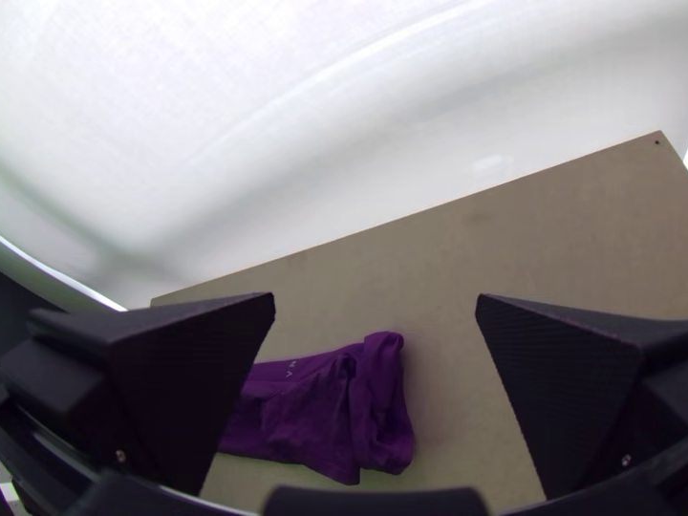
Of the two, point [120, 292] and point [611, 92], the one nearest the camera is point [611, 92].
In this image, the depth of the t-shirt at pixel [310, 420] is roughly 397 millimeters.
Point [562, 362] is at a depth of 58 millimeters.
